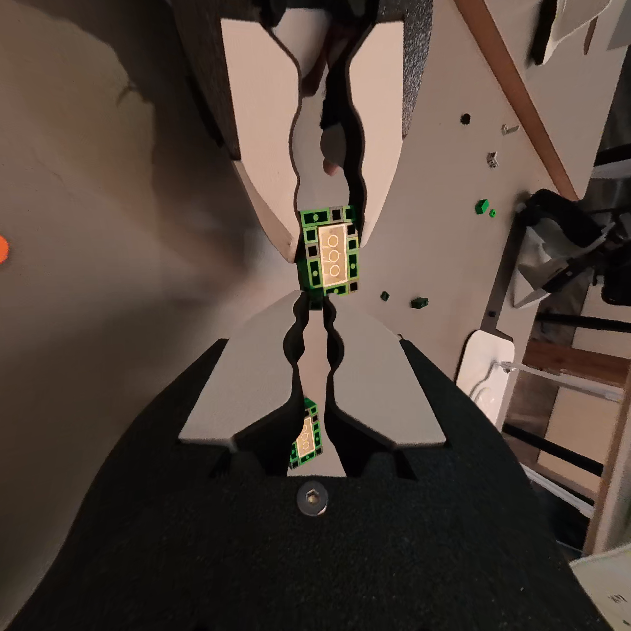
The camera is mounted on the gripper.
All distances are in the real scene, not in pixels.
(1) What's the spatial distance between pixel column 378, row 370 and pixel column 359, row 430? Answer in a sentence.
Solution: Pixel column 359, row 430 lies at a distance from pixel column 378, row 370 of about 0.9 in.
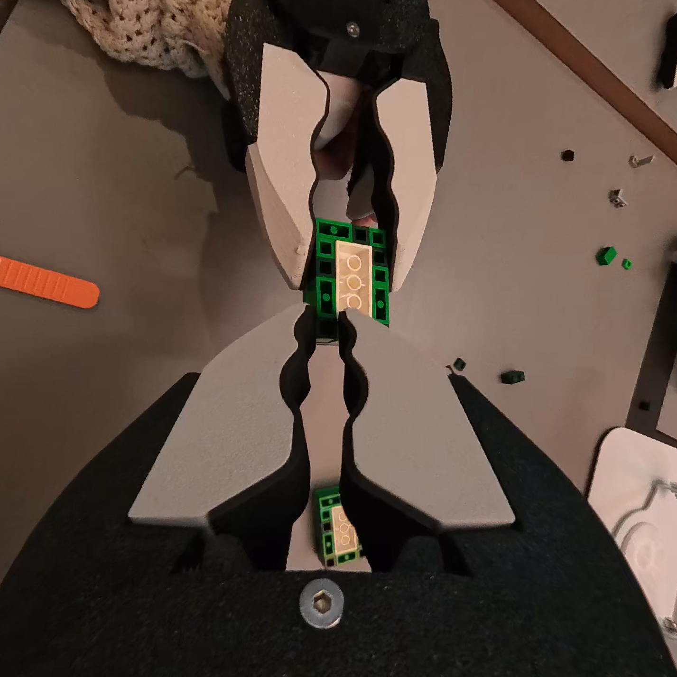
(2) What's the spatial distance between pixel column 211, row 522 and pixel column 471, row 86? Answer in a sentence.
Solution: Pixel column 471, row 86 lies at a distance from pixel column 211, row 522 of about 14.7 in.
